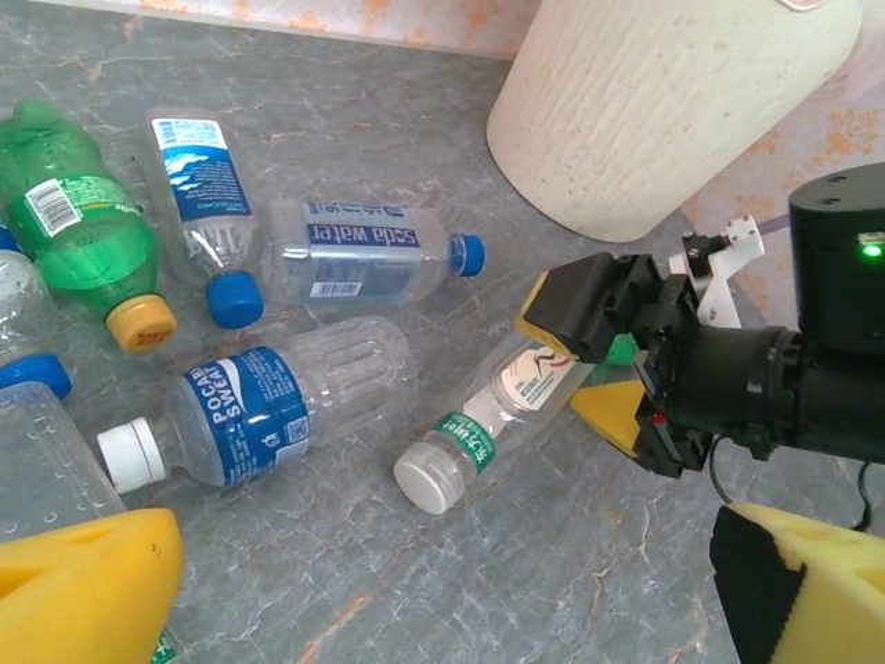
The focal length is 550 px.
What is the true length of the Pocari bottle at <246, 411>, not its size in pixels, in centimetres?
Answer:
15 centimetres.
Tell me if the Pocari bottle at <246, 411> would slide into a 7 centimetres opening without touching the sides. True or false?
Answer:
True.
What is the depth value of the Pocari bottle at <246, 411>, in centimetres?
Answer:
26 centimetres.
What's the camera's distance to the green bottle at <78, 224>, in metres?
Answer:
0.28 metres.
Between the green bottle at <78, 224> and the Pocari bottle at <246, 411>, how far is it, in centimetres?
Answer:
13 centimetres.
